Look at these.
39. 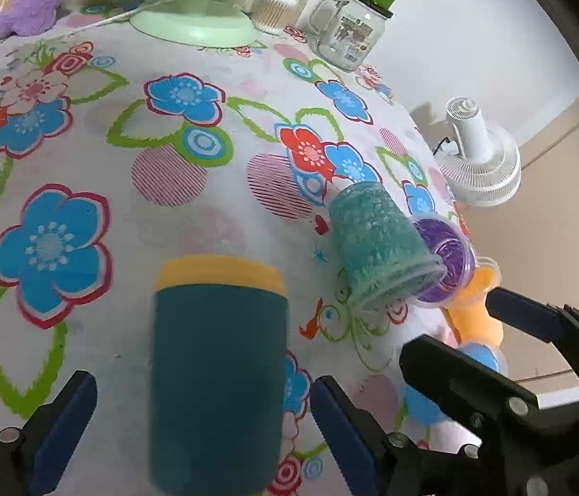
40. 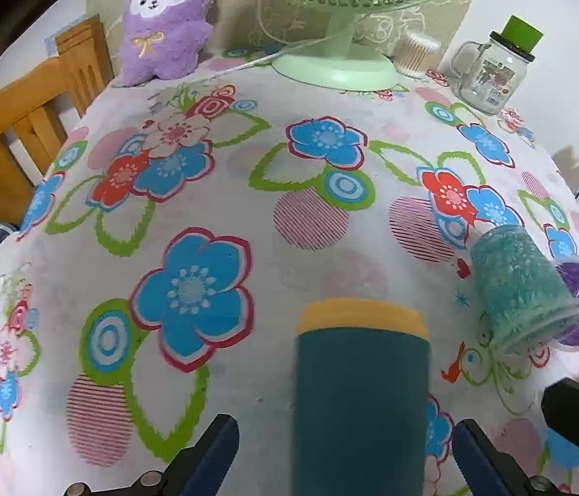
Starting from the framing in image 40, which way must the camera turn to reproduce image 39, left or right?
right

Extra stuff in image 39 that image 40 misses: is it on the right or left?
right

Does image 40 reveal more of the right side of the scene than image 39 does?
no

